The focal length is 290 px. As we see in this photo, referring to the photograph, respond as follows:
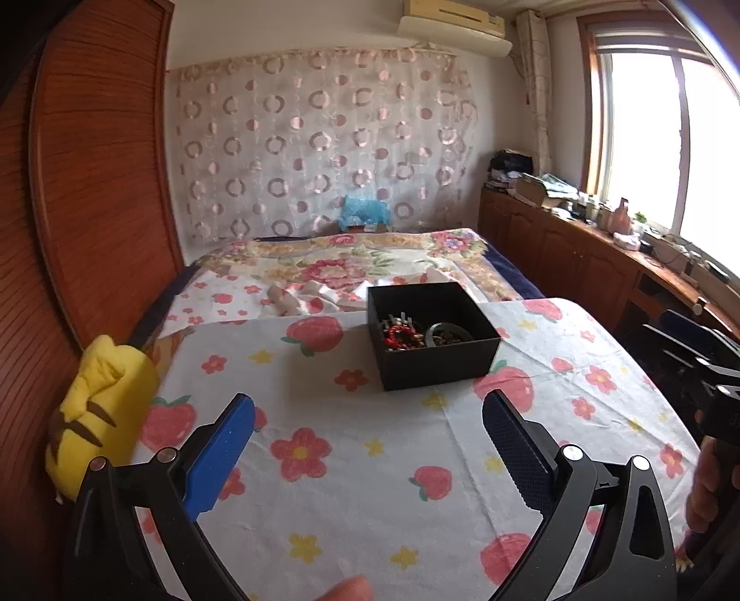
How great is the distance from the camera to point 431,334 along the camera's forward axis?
1.053 feet

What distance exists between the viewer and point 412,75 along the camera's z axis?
1.488 metres

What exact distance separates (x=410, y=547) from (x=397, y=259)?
1.171 meters

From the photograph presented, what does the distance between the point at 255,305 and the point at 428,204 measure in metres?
1.642

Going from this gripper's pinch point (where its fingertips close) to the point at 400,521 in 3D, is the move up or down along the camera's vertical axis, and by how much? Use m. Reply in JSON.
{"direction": "down", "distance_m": 0.125}

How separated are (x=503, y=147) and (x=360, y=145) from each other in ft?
3.891

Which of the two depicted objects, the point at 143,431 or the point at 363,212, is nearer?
the point at 143,431

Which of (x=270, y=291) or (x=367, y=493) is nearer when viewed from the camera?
(x=367, y=493)

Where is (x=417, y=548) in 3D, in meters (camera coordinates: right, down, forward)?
(0.035, 0.173, 0.155)

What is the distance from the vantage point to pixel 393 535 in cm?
16.6

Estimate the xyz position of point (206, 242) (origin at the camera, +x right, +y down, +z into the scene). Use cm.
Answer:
(-128.9, -56.4, 193.7)

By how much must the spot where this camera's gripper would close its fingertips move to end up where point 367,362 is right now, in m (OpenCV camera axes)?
(-0.002, 0.021, 0.197)

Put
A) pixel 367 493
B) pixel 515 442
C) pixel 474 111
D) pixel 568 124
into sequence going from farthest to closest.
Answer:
pixel 474 111
pixel 568 124
pixel 367 493
pixel 515 442

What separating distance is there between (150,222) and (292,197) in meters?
1.213

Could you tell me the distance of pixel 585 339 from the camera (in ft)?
1.164

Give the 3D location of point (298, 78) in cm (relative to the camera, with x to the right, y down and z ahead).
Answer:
(-48.7, -162.1, 140.8)

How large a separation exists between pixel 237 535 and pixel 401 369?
0.216 m

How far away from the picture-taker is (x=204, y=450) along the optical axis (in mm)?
68

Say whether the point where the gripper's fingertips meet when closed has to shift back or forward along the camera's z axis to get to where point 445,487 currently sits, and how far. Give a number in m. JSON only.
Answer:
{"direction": "forward", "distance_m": 0.068}

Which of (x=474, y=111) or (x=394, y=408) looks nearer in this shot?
(x=394, y=408)

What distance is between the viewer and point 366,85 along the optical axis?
59.70 inches

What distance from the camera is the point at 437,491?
197mm

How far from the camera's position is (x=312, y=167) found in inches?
71.27

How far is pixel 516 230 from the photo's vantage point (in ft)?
5.704

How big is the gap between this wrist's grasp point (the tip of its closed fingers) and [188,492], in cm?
9.2

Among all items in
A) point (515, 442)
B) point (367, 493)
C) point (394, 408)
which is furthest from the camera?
point (394, 408)

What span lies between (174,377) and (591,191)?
229.6cm
